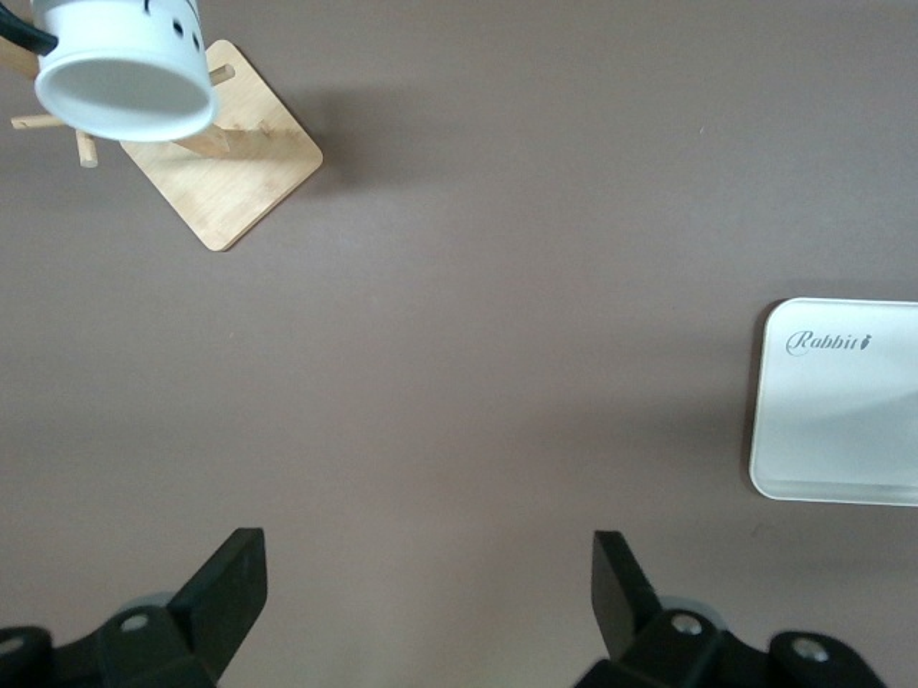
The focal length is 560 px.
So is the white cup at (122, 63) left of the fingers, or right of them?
Pretty sure it's left.
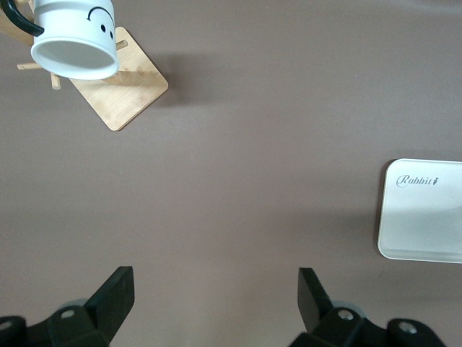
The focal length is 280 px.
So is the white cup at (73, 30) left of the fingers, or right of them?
Pretty sure it's left.
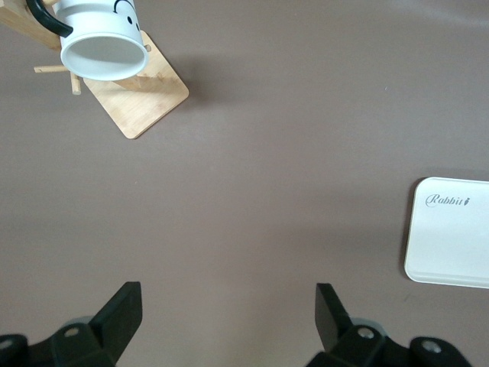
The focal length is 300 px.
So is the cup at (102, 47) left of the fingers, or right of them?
Pretty sure it's left.
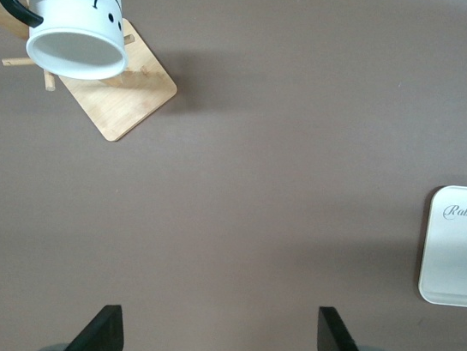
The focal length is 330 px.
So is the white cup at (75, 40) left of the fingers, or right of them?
Pretty sure it's left.
